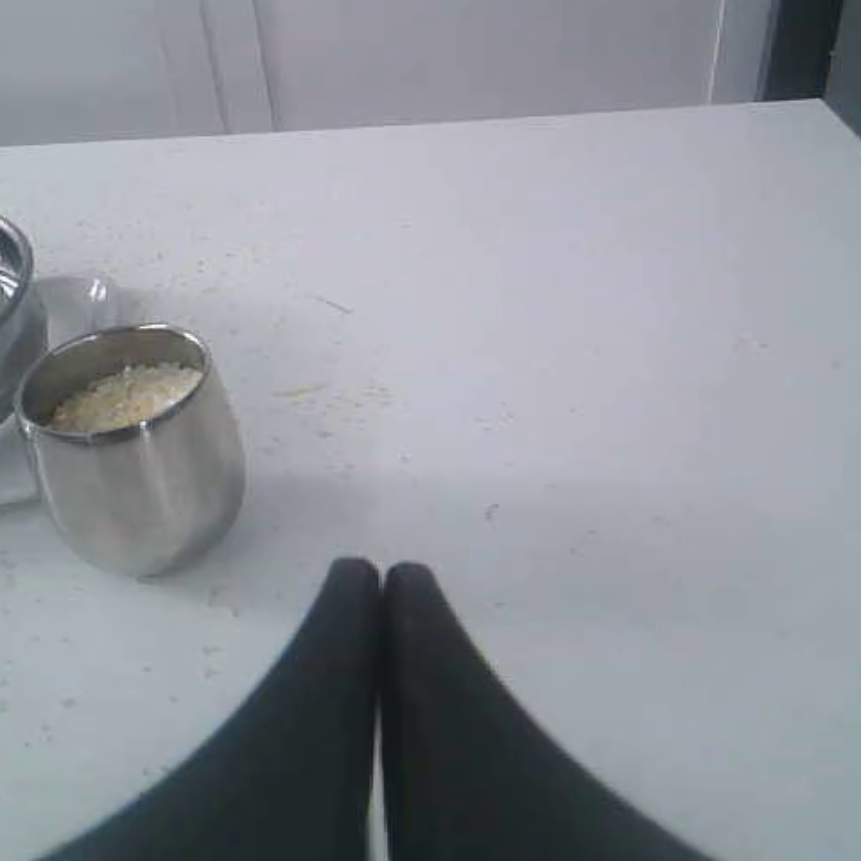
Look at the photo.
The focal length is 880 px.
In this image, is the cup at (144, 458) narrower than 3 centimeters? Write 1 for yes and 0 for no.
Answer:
0
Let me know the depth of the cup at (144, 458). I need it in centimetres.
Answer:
~29.7 centimeters.
